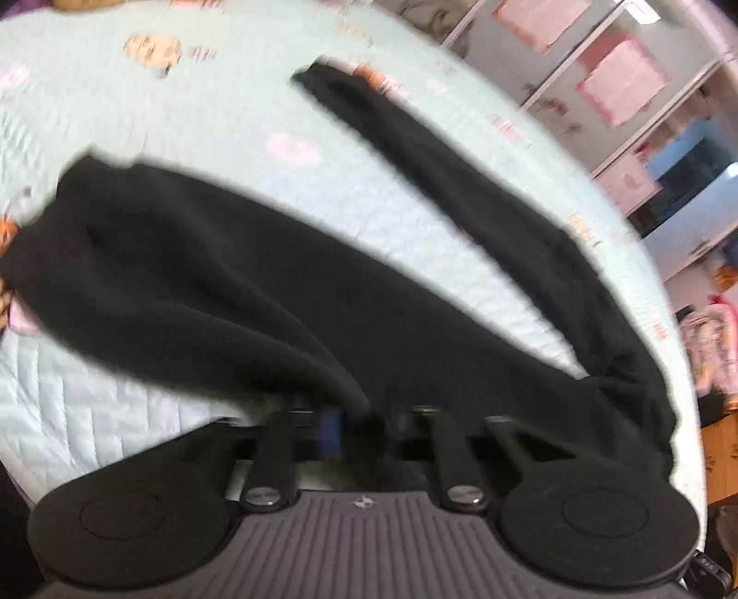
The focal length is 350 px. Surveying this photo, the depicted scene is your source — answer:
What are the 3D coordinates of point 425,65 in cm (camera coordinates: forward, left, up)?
(73.4, -16.0, 66.2)

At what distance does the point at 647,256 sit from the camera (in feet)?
4.11

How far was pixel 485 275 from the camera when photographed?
32.8cm

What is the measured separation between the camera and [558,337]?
1.147ft

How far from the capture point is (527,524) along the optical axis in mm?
51

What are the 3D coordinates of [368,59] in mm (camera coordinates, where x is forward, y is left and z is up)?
(534, -7, 492)

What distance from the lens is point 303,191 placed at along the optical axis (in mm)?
257

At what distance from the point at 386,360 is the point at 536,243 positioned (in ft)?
1.12

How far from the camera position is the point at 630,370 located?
32.9 centimetres

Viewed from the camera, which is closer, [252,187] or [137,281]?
[137,281]

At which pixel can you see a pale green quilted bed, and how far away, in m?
[139, 138], 0.199 m

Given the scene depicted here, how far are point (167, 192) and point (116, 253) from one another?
0.169 feet

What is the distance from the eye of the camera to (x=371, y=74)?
0.48m

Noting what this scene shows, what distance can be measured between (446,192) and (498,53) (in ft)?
7.06

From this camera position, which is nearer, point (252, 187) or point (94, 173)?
point (94, 173)

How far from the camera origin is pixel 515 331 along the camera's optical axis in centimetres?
31.0

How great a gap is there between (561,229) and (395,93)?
0.35 m

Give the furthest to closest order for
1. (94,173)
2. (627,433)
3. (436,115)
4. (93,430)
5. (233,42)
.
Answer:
(436,115)
(233,42)
(627,433)
(94,173)
(93,430)
